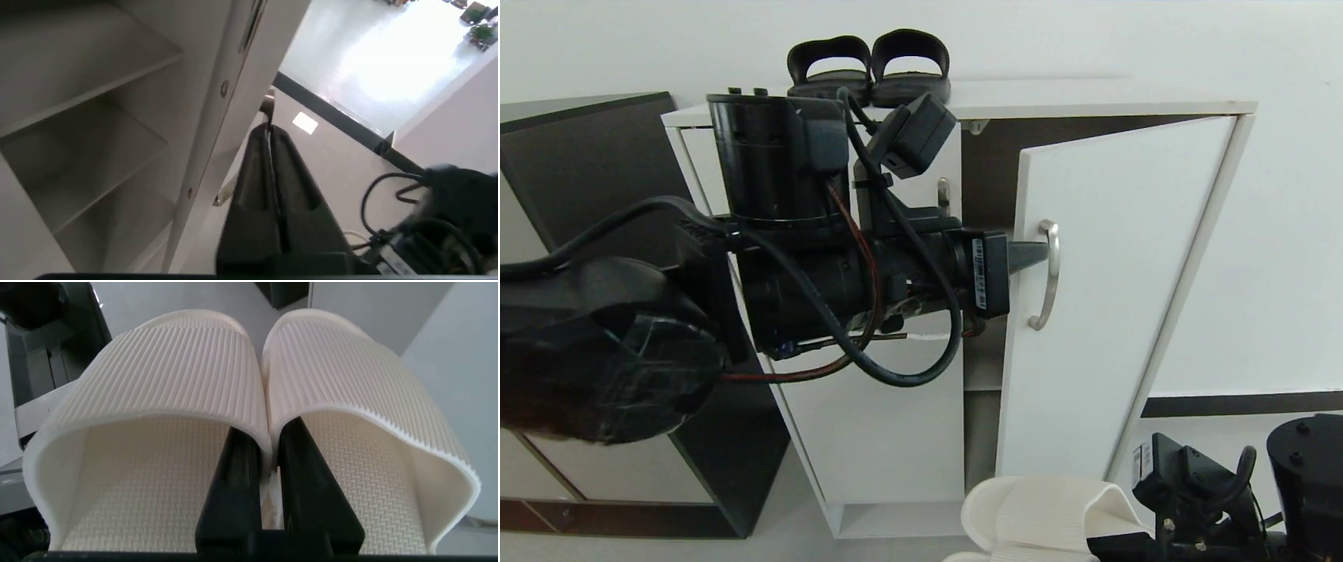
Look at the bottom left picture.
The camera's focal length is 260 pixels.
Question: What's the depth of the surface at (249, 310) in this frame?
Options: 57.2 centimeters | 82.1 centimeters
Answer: 82.1 centimeters

